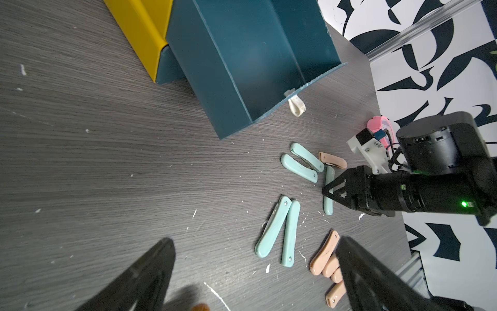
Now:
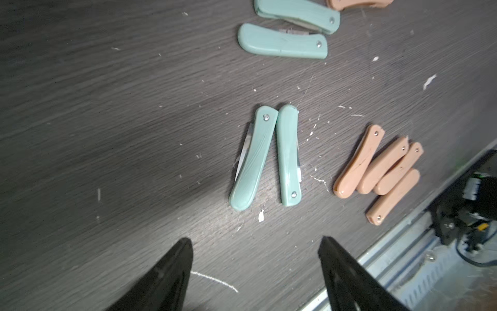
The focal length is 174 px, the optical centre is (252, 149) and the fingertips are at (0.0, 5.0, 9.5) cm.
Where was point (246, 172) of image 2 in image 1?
[270, 231]
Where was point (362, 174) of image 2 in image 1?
[326, 261]
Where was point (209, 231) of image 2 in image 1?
[237, 266]
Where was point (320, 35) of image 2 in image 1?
[315, 171]
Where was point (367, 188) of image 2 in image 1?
[328, 273]
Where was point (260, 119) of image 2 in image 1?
[283, 203]
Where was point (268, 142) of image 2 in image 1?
[284, 218]
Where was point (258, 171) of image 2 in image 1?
[276, 233]
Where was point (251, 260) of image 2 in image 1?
[254, 303]
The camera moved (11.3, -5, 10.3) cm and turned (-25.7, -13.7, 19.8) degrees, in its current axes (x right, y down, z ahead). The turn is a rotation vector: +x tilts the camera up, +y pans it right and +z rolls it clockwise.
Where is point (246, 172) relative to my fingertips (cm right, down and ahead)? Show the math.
In image 1: (270, 231)
Lens distortion: small
With the camera's turn undone = (270, 231) rotated by (25.7, 13.7, -19.8) degrees = (324, 134)
Disparity in x = 324 − 246 = 78 px
Pixels from centre = 324 − 252 = 72 px
Depth = (focal length × move right − pixels from centre × move ahead) / disparity = (174 × 11.3 − 72 × 10.3) / 78 = (1966.2 − 741.6) / 78 = 1224.6 / 78 = 15.7 cm
Right of the camera = (x − centre x) × depth / focal length = (246 − 252) × 15.7 / 174 = -0.5 cm
Down from the camera = (y − centre y) × depth / focal length = (172 − 149) × 15.7 / 174 = 2.1 cm
From the fingertips = (right, down, depth) − fingertips = (-0.5, 2.1, 15.7) − (0.0, 5.0, 9.5) = (-0.5, -2.9, 6.2) cm
If I closed now, would that point be between the fingertips? no
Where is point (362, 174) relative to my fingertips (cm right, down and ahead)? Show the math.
In image 1: (326, 261)
Lens distortion: small, but non-square pixels can throw off triangulation
Depth by eye ≈ 20.6 cm
Right of the camera ≈ 12.9 cm
Down from the camera ≈ 2.8 cm
From the fingertips = (right, down, depth) − fingertips = (12.9, 2.8, 20.6) − (0.0, 5.0, 9.5) = (12.9, -2.2, 11.1) cm
If I closed now, would that point be between the fingertips? no
